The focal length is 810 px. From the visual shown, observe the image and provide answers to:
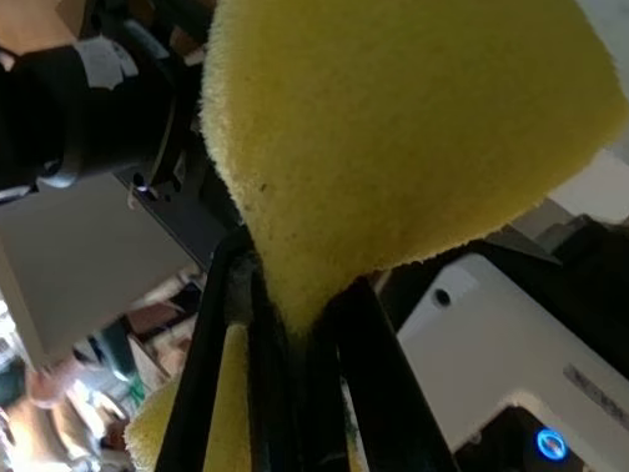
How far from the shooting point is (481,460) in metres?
0.462

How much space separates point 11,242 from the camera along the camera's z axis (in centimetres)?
150.8

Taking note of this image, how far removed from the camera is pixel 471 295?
1.368 feet

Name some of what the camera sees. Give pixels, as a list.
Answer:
- sponge (391, 69)

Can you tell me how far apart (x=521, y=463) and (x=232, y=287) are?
0.376m

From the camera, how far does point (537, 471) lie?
450 mm

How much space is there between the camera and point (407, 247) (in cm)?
11.1

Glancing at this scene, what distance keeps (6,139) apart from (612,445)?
34.6cm

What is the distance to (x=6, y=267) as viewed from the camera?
150.7 cm

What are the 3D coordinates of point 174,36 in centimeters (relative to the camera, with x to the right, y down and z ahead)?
(-9.2, -12.8, 51.8)

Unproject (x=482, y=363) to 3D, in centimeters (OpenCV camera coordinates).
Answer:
(7.8, 6.1, 39.2)

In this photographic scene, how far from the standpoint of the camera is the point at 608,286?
1.534 feet

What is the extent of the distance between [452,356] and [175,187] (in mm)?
244

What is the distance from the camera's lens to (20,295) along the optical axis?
1.562 meters
